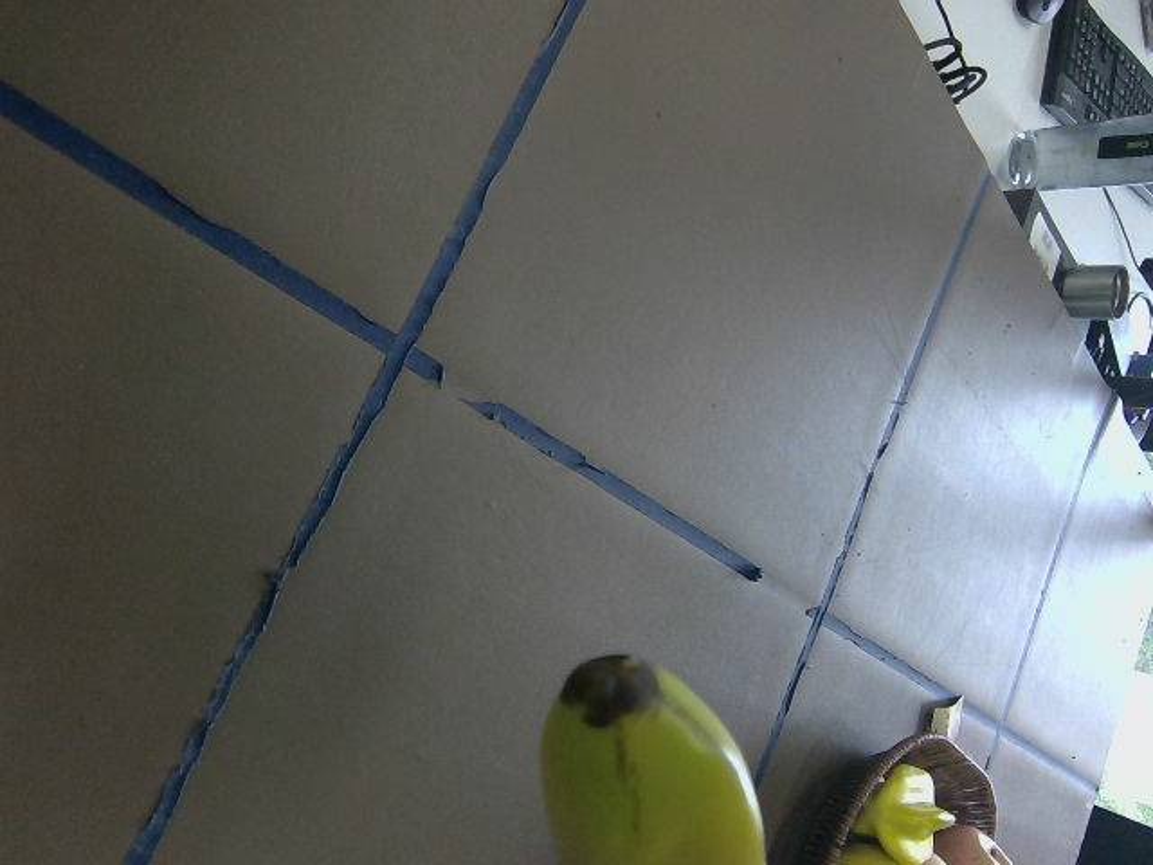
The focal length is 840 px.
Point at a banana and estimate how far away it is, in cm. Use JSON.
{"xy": [645, 773], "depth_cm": 10.6}
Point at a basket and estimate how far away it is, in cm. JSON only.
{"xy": [962, 784], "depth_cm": 73.8}
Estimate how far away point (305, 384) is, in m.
0.34
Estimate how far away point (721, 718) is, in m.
0.56
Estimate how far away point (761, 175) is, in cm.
50.9
